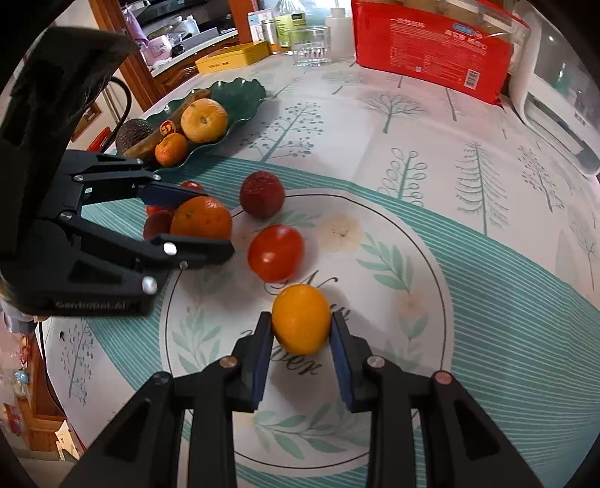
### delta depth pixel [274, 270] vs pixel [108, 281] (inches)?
2.4

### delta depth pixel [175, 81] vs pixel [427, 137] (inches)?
28.3

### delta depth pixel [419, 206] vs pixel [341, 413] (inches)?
2.0

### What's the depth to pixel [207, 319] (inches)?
5.6

